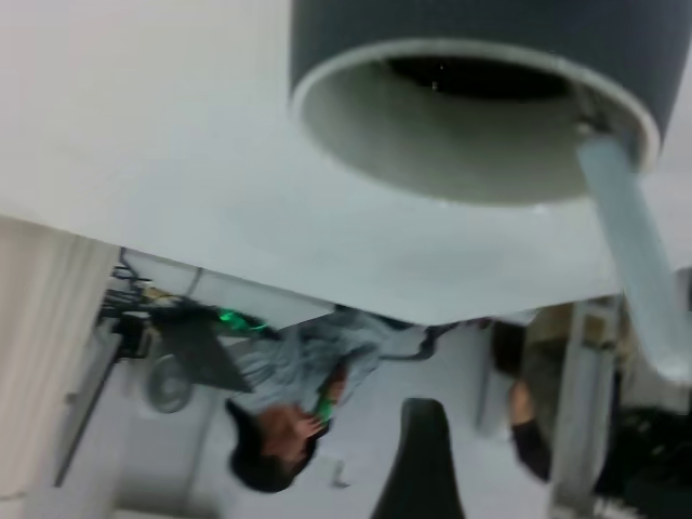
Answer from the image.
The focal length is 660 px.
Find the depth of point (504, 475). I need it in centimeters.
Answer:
301.2 cm
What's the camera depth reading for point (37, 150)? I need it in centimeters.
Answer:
48.8 cm
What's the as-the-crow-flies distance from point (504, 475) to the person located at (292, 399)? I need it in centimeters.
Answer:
163.3 cm
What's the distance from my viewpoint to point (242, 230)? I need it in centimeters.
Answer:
58.7 cm
